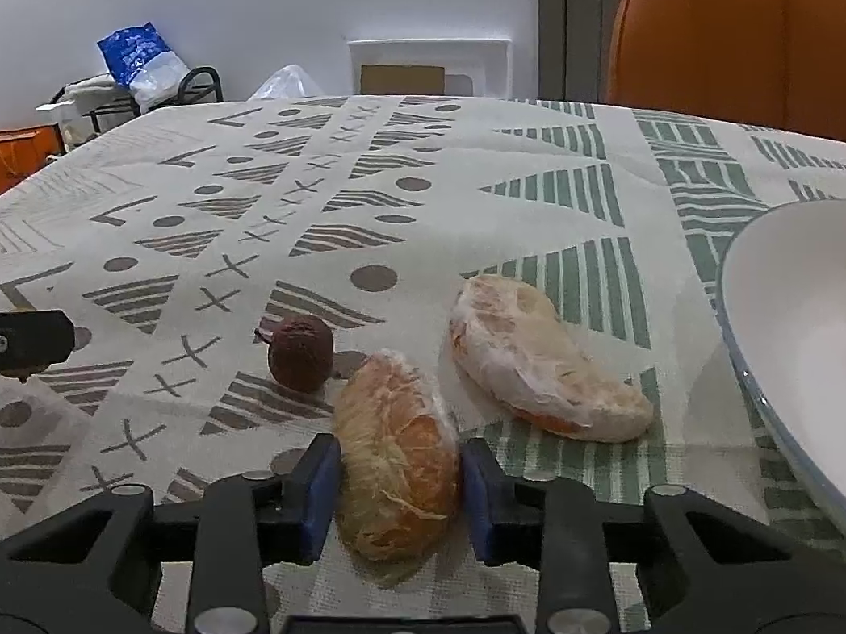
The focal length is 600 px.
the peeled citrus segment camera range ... 7.0 inches
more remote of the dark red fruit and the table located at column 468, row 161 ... the table
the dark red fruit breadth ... 0.9 inches
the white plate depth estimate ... 7.2 inches
